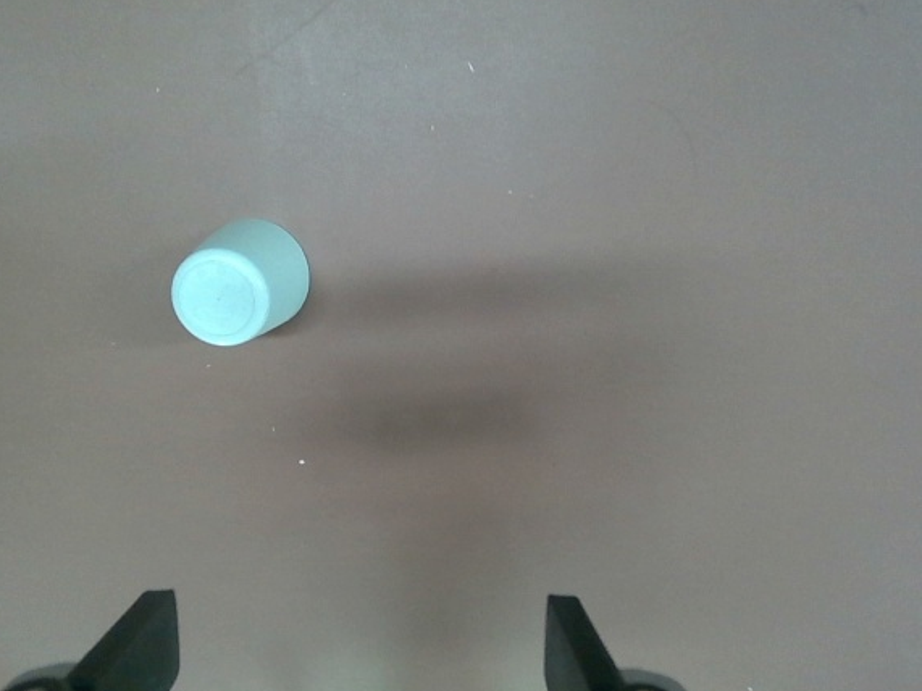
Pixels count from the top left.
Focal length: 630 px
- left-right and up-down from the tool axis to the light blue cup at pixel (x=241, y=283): left by 0.08 m, up by 0.09 m
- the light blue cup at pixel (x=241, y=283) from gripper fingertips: 0.23 m
